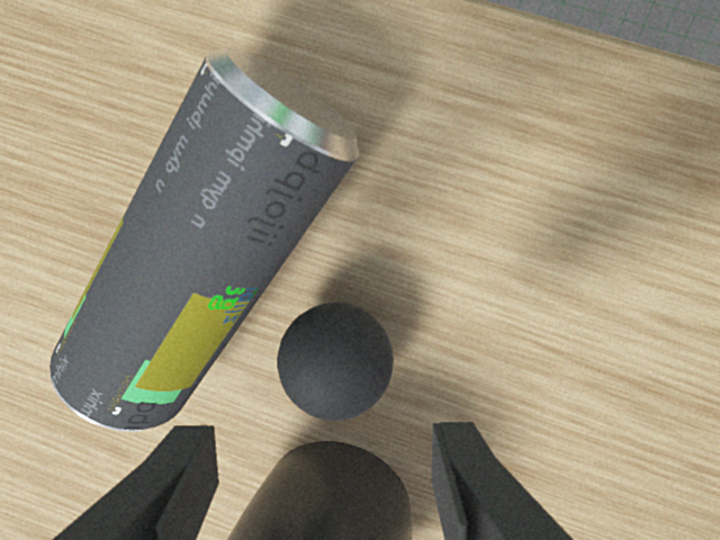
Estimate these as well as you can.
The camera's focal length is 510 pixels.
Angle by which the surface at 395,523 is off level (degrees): 86
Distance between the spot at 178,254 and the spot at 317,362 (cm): 5.6
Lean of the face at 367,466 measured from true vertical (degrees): 7
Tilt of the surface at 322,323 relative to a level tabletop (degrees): 65
